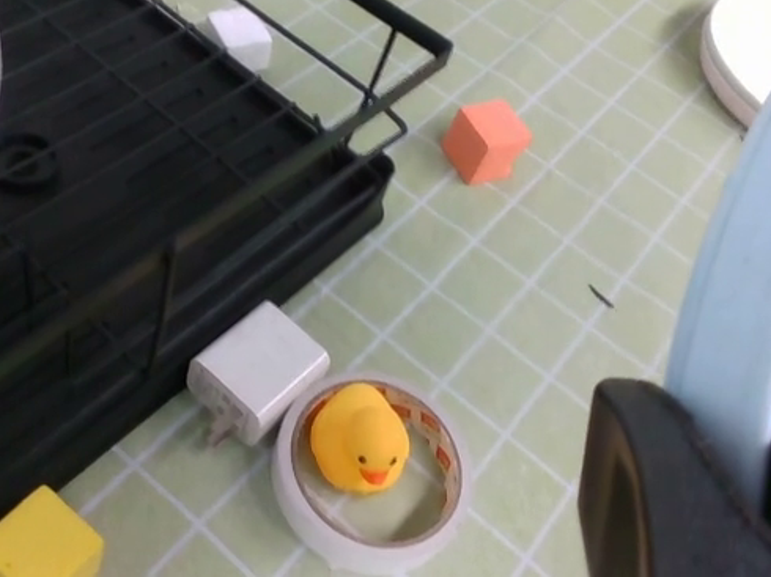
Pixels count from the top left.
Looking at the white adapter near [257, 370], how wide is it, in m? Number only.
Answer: 0.059
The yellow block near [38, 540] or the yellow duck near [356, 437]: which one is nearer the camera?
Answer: yellow block
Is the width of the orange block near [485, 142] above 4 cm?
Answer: yes
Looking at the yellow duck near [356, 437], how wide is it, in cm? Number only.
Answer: 4.8
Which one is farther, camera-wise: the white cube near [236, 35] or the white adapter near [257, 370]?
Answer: white cube
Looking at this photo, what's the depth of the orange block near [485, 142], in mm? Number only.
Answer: 598
